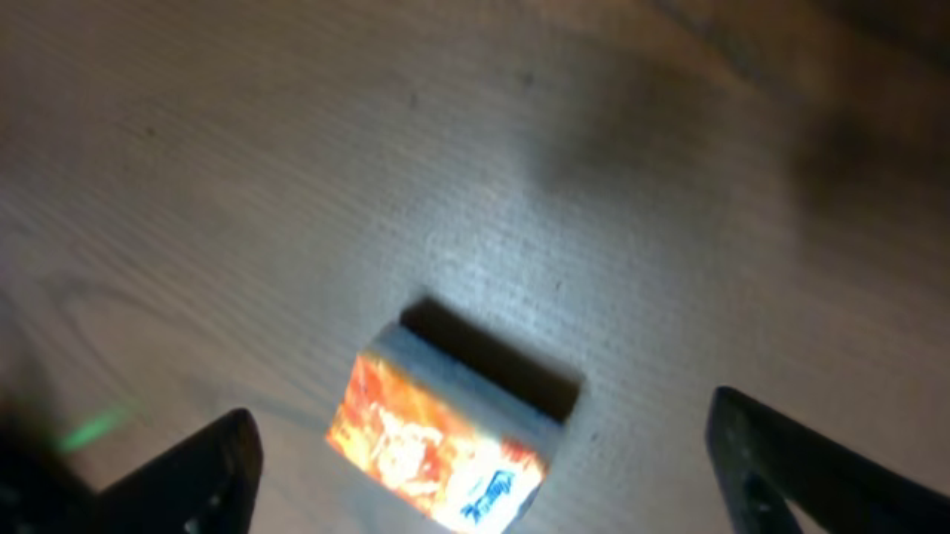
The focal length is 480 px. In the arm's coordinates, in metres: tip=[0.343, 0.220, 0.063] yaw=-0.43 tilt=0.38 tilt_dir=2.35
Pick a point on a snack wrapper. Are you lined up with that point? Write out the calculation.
Snack wrapper: at (434, 430)
Where the gripper would land: (549, 310)
Offset right in the picture ≈ -0.029 m
Offset up in the picture ≈ -0.035 m
Picture right, in the arm's axes = (cos(yaw), sin(yaw)) = (cos(-0.43), sin(-0.43)) = (0.909, -0.417)
Picture up, in the arm's axes = (-sin(yaw), cos(yaw)) = (0.417, 0.909)
Move = offset right * picture right + offset up * picture up = -0.029 * (0.909, -0.417) + (-0.035) * (0.417, 0.909) = (-0.041, -0.020) m
Target = tip + move = (0.343, 0.220) + (-0.041, -0.020) = (0.302, 0.200) m
Length of the move = sqrt((-0.041)^2 + (-0.020)^2) = 0.046 m
Lined up (within 0.02 m)? 0.046 >= 0.02, so no
